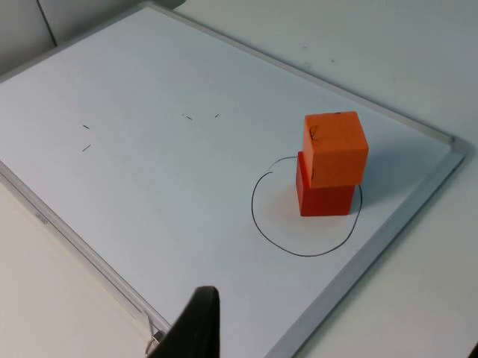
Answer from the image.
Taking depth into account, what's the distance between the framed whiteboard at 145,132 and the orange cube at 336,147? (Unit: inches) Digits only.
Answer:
11.0
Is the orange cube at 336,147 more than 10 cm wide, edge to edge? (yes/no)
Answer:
No.
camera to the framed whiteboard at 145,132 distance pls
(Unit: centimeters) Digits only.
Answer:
59.3
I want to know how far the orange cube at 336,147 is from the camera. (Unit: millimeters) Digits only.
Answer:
414
